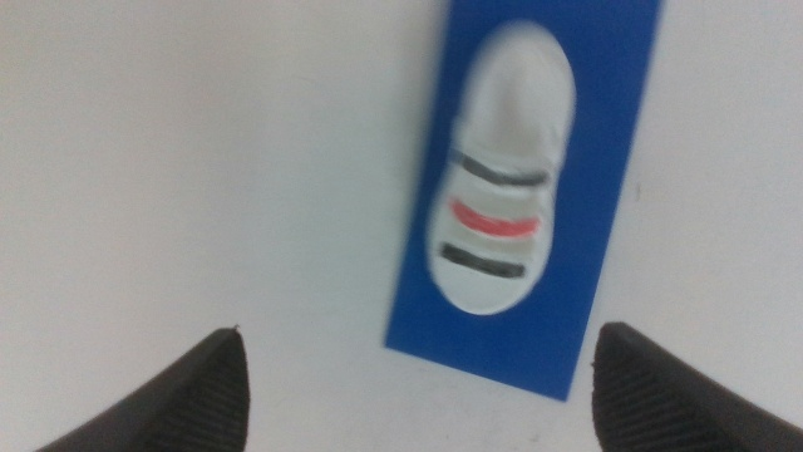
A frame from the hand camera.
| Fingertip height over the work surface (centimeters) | 16.9 |
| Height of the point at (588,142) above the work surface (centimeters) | 0.0 |
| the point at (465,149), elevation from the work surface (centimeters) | 1.6 |
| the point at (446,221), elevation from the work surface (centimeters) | 1.6 |
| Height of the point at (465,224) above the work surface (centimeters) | 2.1 |
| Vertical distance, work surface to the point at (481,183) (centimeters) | 2.1 |
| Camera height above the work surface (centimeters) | 28.2 |
